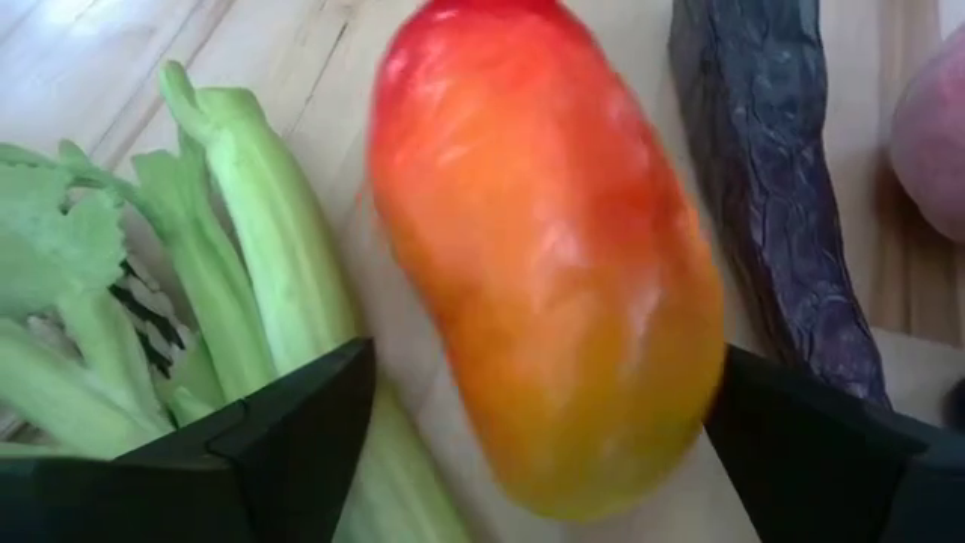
<question>Quick one: in the hand's frame, is the dark aubergine up or down from the tool line, and how far?</question>
<answer>up: 2.7 inches</answer>
<question>The dark aubergine, left or right of the fingertips, and how much?</question>
<answer>right: 2.1 inches</answer>
<question>Vertically, in the tool's frame, how far is it from the tool tip's line to the glossy red-orange pepper?</question>
<answer>up: 1.5 inches</answer>
